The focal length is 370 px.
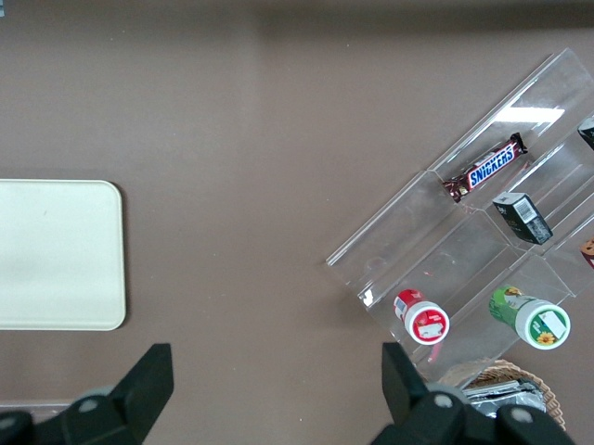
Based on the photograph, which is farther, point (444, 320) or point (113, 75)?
point (113, 75)

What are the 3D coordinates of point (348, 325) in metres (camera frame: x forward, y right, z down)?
(0.629, 0.078, 0.182)

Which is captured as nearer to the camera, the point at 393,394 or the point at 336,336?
the point at 393,394

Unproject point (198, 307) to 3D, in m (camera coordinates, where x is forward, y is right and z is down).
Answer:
(0.629, -0.178, 0.150)

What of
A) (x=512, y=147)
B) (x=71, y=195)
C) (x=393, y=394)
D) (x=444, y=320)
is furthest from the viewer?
(x=71, y=195)

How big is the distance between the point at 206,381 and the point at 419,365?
1.180 ft

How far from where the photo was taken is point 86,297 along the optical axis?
0.62 meters

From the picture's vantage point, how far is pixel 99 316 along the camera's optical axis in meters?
0.63

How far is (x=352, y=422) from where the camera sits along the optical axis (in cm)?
64.9

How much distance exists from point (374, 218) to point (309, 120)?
19.2 centimetres

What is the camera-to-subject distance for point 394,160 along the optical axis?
606 mm

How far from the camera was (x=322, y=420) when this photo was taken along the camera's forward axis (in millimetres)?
648

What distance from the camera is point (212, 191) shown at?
0.61m

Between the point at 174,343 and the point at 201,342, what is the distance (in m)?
0.05

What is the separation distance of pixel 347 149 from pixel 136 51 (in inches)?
14.57

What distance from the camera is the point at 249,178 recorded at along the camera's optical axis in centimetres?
60.8

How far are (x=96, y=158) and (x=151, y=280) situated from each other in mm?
220

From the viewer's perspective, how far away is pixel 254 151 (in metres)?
0.60

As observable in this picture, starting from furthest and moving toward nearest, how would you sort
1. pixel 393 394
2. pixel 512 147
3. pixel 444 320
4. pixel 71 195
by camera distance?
pixel 71 195
pixel 512 147
pixel 444 320
pixel 393 394

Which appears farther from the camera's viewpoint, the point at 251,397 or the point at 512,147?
the point at 251,397

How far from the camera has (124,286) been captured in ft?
2.04

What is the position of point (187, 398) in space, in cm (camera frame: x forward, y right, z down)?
(64.6, -20.0, 31.2)

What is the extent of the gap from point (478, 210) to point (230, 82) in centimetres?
44.7
